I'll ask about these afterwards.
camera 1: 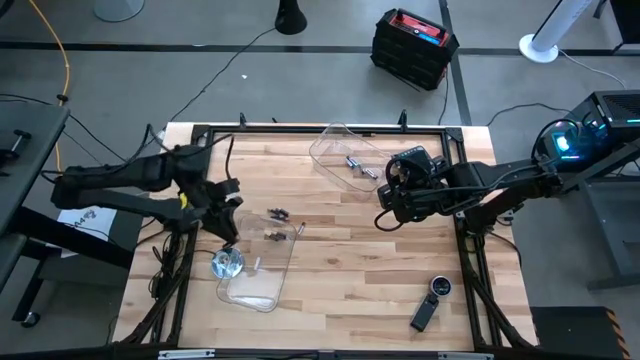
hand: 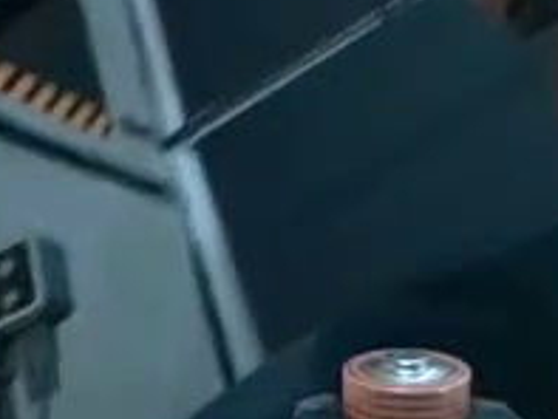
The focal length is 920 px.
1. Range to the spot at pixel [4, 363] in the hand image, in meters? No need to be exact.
0.5
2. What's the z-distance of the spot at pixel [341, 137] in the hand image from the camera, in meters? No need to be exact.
2.6
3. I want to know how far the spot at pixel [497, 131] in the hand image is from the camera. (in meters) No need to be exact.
2.4
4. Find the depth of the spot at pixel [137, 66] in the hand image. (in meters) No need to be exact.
2.9
